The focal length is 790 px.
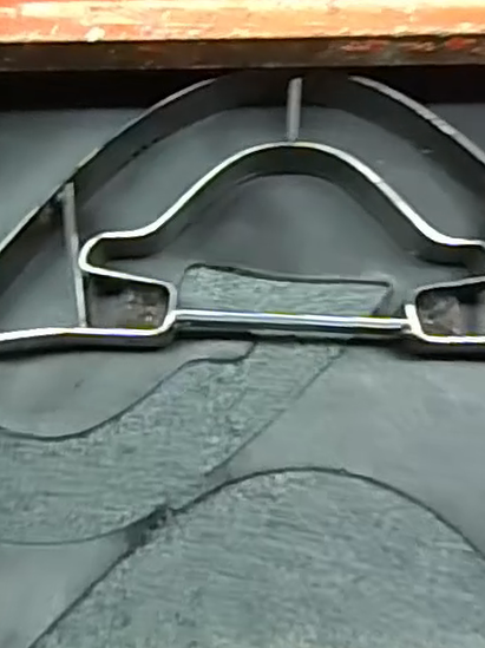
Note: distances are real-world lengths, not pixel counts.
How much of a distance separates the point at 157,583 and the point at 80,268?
0.122 metres

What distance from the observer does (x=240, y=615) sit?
0.323 m

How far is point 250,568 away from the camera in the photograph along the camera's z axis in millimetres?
326

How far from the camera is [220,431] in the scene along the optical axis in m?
0.335

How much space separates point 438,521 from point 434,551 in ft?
0.036

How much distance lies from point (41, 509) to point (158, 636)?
6.4 centimetres

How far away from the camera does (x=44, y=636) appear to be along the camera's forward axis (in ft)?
1.049

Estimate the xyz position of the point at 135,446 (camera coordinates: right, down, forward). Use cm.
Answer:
(-4.3, 4.6, 33.4)

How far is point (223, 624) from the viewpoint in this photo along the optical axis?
322mm

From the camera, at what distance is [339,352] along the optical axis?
0.342m

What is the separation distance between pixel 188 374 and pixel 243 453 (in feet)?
0.128

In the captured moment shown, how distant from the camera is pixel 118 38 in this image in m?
0.295

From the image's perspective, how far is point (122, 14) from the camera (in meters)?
0.297

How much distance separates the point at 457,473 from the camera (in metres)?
0.331

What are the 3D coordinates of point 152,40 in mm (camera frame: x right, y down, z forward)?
(-36, -113, 298)

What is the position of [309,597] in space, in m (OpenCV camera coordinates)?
(0.026, 0.099, 0.324)

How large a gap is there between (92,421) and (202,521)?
58mm

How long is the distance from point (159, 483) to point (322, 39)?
0.188 metres
